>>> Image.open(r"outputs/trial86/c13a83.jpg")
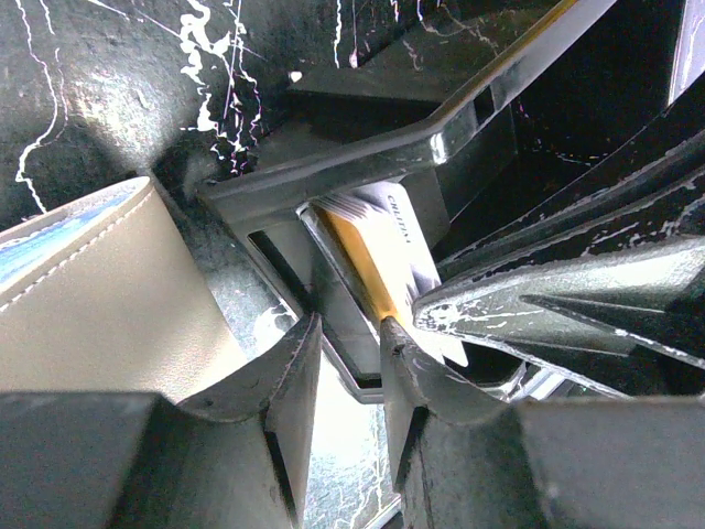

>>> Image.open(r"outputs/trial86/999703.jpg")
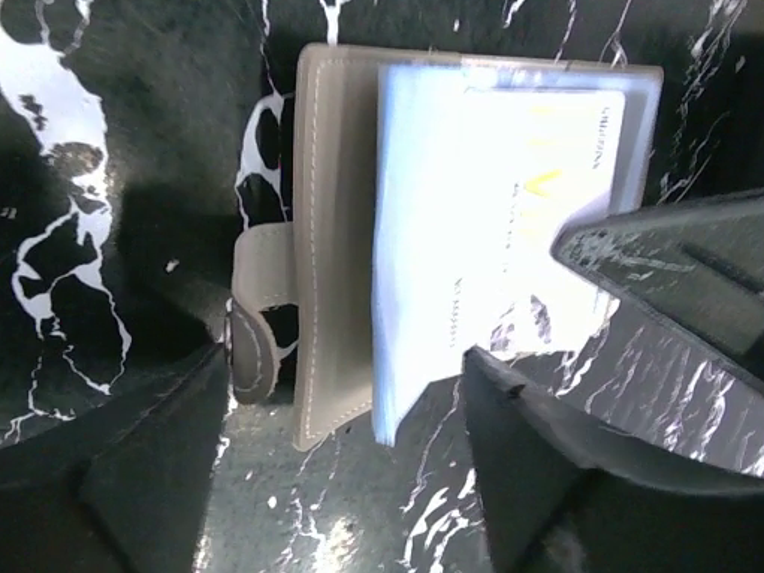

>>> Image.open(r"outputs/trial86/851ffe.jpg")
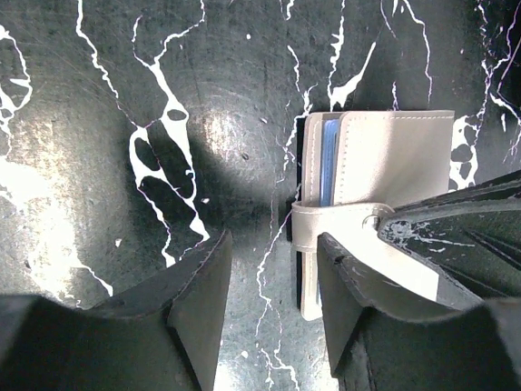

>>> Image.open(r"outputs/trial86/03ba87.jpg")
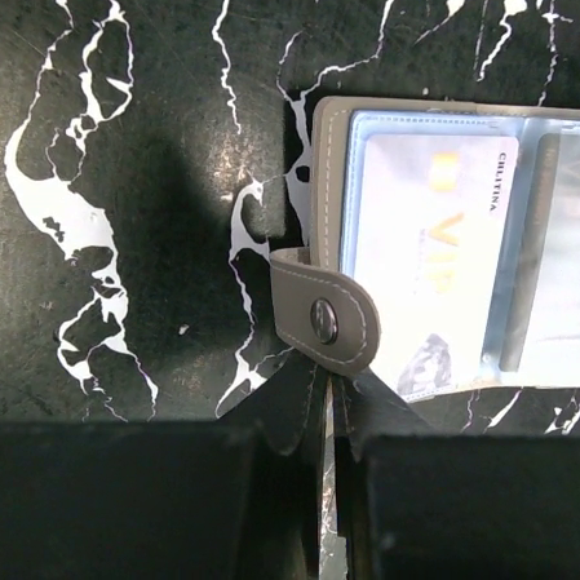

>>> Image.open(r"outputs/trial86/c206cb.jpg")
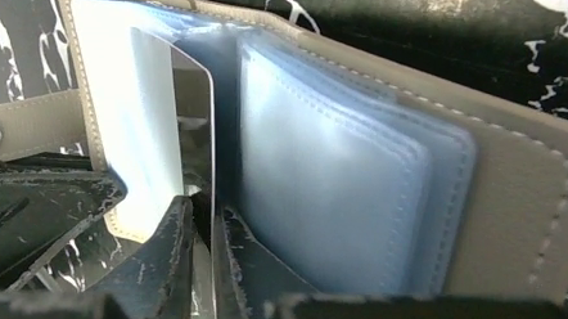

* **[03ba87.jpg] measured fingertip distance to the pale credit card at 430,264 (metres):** 0.039
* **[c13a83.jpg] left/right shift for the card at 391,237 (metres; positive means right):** 0.012
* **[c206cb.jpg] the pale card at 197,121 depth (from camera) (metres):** 0.132
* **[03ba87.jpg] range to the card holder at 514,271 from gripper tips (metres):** 0.069
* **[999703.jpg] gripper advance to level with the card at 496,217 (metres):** 0.049
